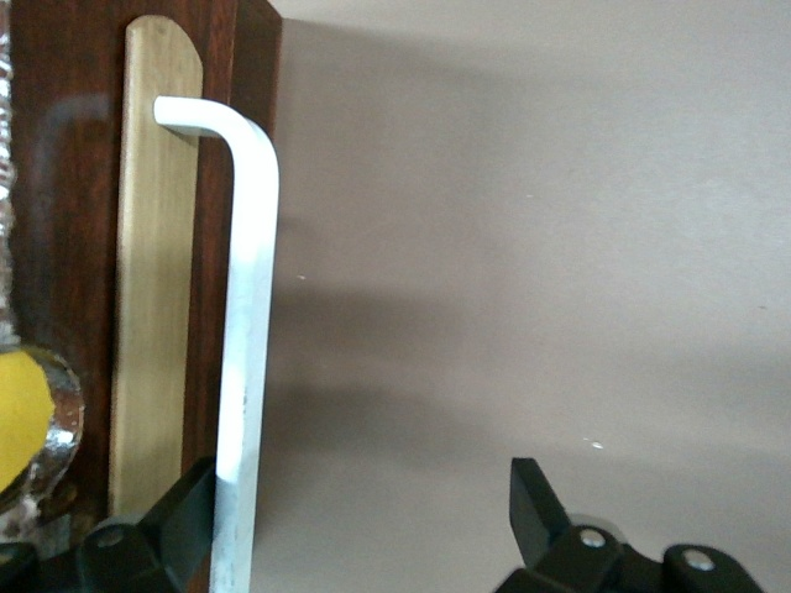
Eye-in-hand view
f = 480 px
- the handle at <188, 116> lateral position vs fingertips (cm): left: 4.9
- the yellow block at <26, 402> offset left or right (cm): left: 7.7
